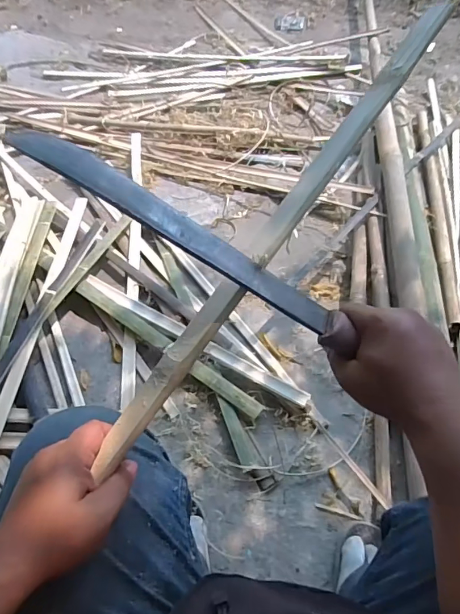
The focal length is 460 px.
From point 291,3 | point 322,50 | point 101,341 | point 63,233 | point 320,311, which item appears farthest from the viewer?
point 291,3

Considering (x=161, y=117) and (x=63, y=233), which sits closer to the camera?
(x=63, y=233)

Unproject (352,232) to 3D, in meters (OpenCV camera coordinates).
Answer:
(0.305, -0.183, 1.134)

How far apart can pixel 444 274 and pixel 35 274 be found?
3.099 feet

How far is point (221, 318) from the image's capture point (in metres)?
0.397

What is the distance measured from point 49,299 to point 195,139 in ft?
2.375

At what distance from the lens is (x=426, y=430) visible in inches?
13.32

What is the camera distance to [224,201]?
1.245m

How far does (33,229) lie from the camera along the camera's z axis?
1140 mm

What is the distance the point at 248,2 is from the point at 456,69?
0.953 metres

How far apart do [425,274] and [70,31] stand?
1854 millimetres

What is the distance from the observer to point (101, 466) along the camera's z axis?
0.379m

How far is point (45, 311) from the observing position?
0.962 m

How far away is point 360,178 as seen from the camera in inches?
49.92

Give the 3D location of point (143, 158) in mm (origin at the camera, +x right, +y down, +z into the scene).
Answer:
(-254, -434, 1356)

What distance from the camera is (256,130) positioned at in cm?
140.2

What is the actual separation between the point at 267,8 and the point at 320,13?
230 mm

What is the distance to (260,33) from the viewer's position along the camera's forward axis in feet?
6.267

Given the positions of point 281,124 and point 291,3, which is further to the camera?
point 291,3

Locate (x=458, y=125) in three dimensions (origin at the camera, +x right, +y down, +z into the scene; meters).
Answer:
(0.716, -0.566, 1.438)

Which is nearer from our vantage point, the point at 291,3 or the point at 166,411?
the point at 166,411

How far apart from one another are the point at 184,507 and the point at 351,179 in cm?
110.1

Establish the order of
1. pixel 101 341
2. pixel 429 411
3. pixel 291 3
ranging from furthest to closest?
pixel 291 3 → pixel 101 341 → pixel 429 411
